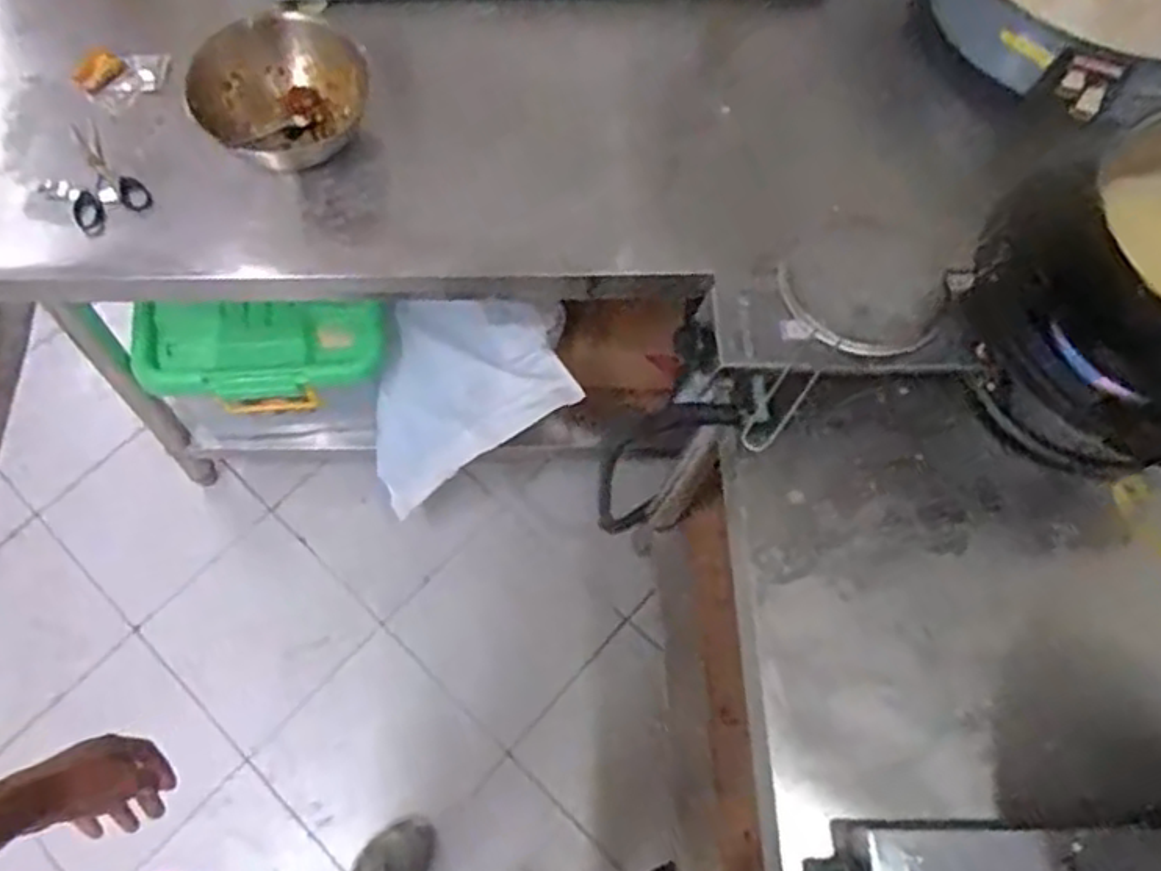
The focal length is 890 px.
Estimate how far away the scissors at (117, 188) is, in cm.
96.3
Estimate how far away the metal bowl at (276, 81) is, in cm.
96.4
